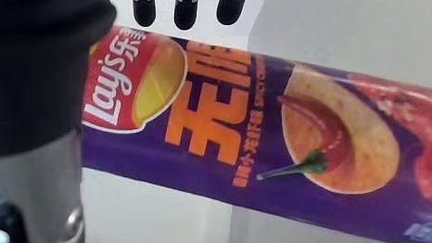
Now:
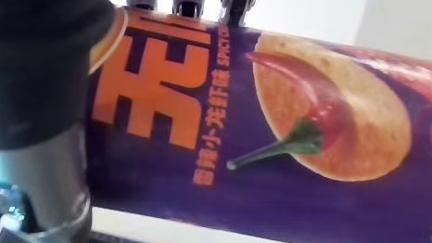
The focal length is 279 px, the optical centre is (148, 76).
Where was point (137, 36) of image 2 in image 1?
moved
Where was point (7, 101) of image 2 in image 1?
on the gripper
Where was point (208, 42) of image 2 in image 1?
moved
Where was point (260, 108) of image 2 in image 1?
moved
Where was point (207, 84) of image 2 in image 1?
moved
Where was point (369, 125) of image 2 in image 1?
moved
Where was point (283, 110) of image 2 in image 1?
moved
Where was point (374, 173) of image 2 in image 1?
moved
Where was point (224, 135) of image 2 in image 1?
moved
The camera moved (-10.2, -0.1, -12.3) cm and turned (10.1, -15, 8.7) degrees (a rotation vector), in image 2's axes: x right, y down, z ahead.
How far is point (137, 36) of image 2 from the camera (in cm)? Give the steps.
Same point in image 1: it moved, so can't triangulate
Estimated depth ≈ 9.7 cm
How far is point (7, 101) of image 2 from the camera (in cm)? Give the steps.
Same point in image 1: it moves with the camera, so can't triangulate
Estimated depth ≈ 5.5 cm
